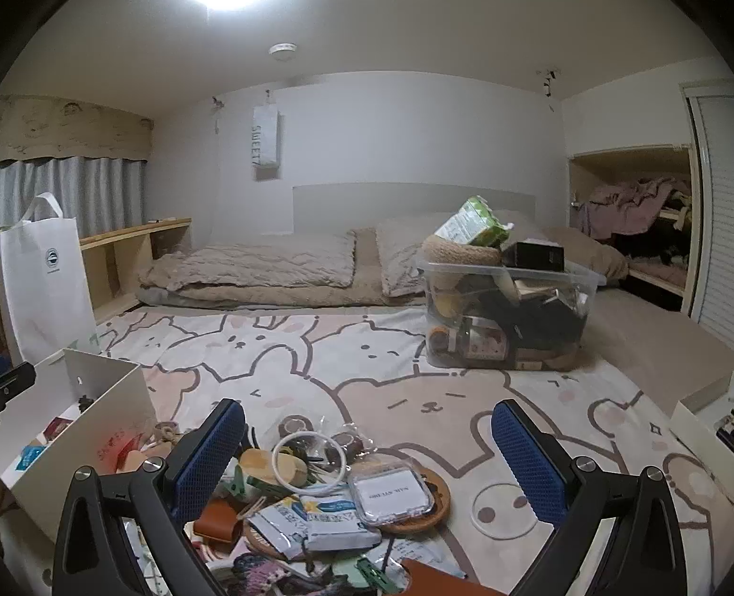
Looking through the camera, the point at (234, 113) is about 110.8 cm away.
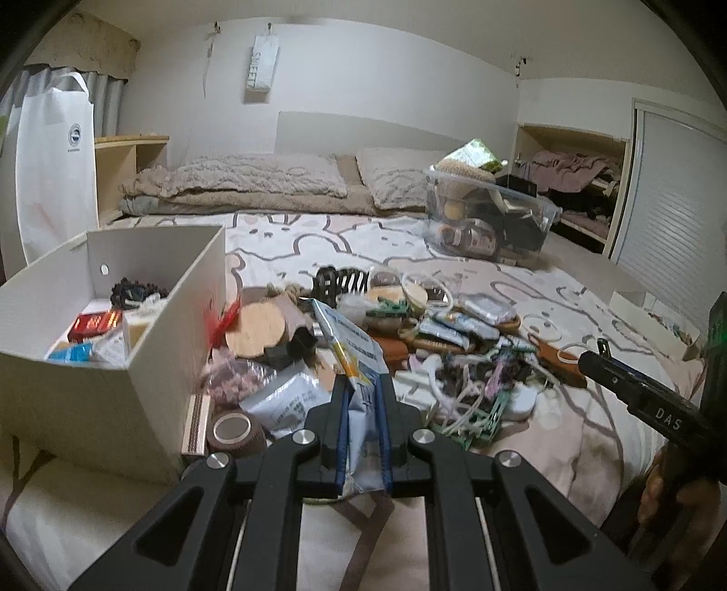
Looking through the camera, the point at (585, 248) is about 105.8 cm away.
